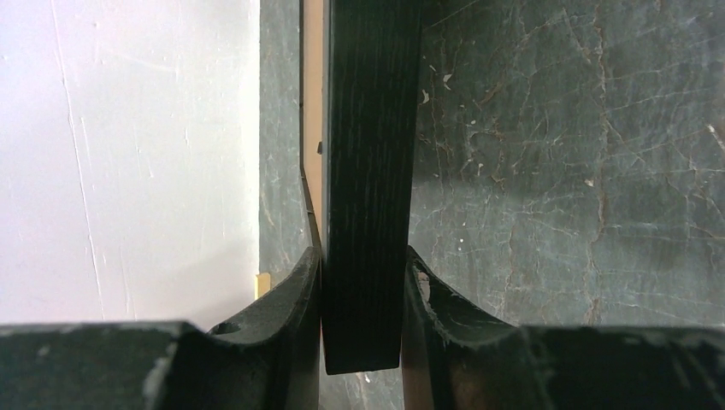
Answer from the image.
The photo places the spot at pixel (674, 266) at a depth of 18 centimeters.
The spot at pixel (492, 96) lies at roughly 25 centimeters from the camera.
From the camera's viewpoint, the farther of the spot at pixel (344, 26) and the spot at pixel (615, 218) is the spot at pixel (615, 218).
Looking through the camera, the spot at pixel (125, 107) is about 49 centimeters away.
